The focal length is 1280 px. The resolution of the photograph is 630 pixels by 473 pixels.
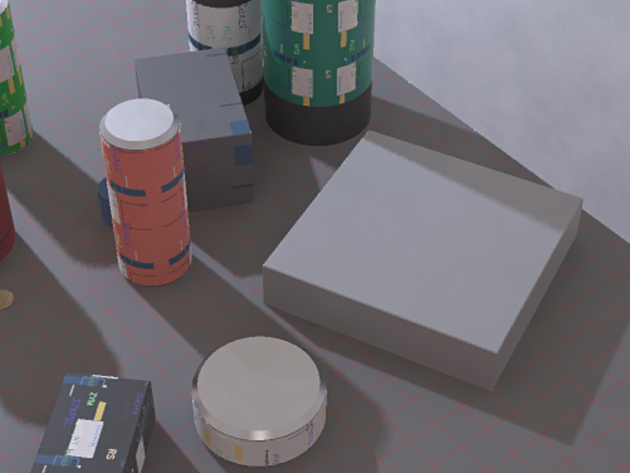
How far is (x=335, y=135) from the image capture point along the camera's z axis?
3.358 feet

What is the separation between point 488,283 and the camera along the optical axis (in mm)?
862

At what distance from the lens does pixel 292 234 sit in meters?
0.897

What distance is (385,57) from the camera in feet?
4.955

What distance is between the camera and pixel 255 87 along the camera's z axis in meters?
1.064

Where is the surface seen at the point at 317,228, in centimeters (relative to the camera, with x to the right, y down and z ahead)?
(0.2, -0.6, 90.1)

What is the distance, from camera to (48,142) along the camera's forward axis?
1031 millimetres

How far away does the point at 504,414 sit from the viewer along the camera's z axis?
2.725 ft

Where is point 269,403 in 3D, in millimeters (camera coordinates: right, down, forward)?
(-28, 103, 791)

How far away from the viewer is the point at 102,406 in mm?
783

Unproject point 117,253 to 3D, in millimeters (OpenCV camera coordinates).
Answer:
(-141, 12, 909)

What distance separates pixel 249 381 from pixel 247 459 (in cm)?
4.9

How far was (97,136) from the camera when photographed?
40.81 inches
